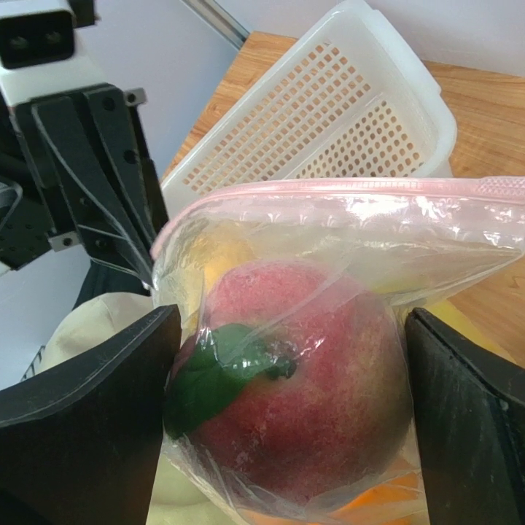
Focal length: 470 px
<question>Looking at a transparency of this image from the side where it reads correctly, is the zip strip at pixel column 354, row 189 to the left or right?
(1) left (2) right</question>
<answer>(2) right</answer>
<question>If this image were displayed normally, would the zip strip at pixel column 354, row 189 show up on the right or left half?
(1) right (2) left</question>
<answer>(1) right</answer>
